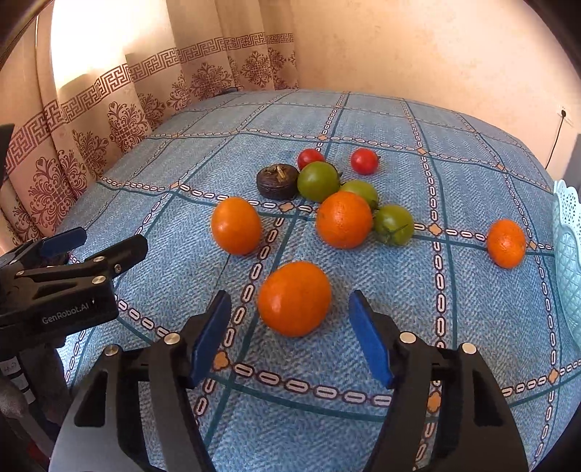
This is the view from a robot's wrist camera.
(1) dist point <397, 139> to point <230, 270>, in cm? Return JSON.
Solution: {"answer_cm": 24.9}
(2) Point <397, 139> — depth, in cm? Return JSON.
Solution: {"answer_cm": 24.1}
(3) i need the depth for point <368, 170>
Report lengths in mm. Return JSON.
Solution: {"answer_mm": 195}
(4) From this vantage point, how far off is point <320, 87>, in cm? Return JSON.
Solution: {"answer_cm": 92.5}
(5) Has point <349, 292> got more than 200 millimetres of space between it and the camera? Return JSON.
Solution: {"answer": false}
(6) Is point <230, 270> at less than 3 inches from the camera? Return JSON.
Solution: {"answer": false}
